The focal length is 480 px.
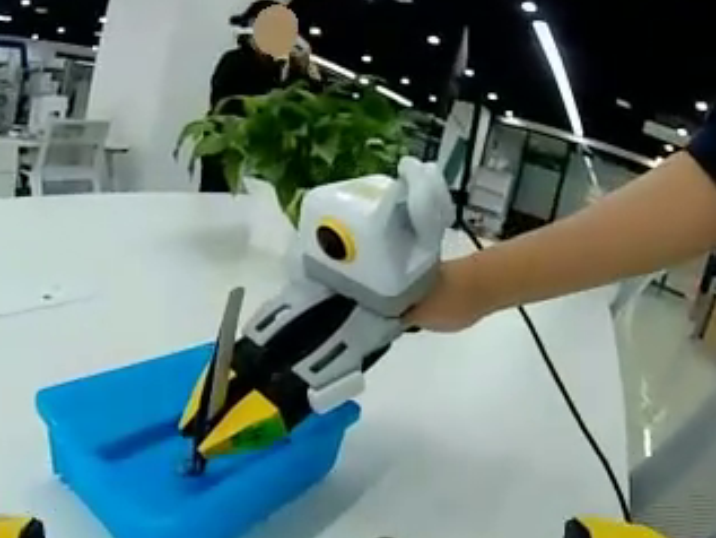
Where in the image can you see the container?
(145, 491)

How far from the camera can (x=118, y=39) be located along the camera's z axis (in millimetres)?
3057

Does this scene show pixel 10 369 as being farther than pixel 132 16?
No

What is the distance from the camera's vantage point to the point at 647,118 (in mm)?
4793

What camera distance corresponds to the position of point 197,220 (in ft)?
3.232

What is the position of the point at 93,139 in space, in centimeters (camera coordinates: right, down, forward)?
(-159.6, -83.9, 254.2)

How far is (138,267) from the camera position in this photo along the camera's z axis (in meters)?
0.605

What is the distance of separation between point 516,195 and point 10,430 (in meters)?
5.619

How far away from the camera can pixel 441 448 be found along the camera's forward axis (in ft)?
1.192

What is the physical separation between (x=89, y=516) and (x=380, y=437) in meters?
0.226

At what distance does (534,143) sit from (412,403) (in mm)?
5462

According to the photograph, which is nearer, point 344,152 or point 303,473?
point 303,473

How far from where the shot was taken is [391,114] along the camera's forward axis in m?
0.805

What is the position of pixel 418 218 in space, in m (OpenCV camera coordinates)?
(0.033, -0.027, 0.253)

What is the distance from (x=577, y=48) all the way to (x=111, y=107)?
4.320 meters

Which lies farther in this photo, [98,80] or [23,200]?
[98,80]

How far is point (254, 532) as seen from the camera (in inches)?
9.06

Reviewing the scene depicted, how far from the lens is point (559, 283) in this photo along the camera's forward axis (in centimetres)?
30.7
